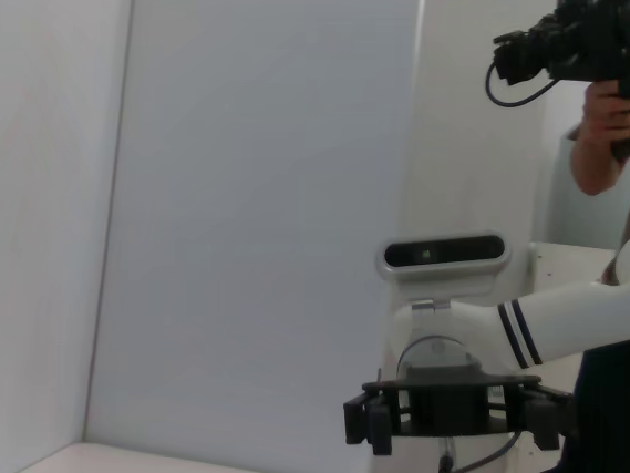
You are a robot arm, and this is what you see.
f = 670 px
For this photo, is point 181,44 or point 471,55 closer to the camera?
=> Point 181,44
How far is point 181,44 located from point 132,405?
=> 47.9 centimeters
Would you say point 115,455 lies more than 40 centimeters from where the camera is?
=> Yes
